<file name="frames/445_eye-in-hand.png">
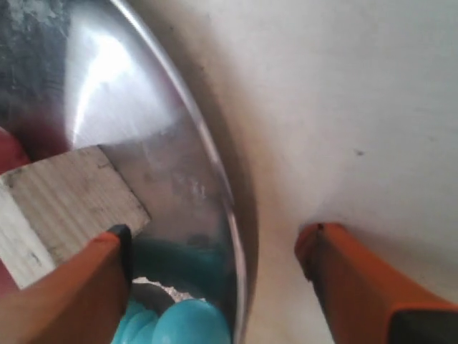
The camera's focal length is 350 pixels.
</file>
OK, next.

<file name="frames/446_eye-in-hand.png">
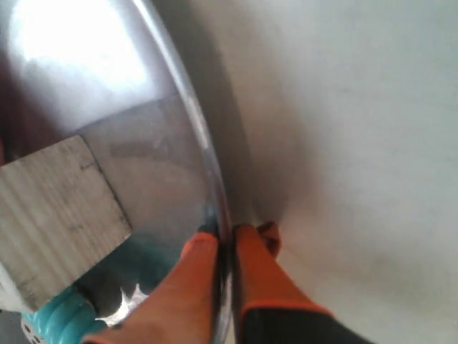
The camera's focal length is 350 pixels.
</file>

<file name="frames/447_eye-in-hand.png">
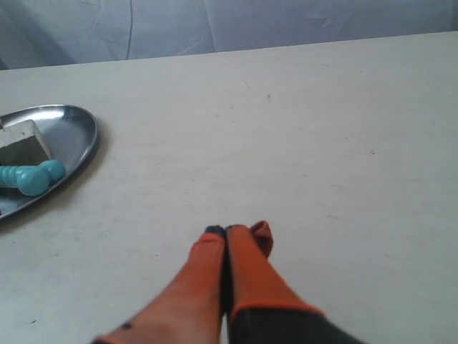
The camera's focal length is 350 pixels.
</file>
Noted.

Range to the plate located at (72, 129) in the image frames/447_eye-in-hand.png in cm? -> Around 52.3 cm.
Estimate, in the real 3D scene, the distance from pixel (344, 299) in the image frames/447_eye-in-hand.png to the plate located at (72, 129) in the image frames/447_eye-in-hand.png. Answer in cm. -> Around 43.2 cm.
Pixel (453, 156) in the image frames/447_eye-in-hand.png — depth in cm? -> Around 36.5 cm.
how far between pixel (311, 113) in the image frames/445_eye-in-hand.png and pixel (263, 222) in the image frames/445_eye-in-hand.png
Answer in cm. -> Around 5.0 cm.
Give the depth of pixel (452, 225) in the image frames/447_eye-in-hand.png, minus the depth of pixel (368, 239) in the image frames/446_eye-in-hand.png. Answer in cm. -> 18.8 cm.
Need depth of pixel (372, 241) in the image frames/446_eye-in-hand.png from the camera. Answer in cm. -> Around 11.3 cm.
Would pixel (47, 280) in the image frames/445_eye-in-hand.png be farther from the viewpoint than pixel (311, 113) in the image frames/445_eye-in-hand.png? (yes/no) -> No.
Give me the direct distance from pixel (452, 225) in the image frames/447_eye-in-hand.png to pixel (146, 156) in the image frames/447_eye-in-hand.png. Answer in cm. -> Around 33.5 cm.
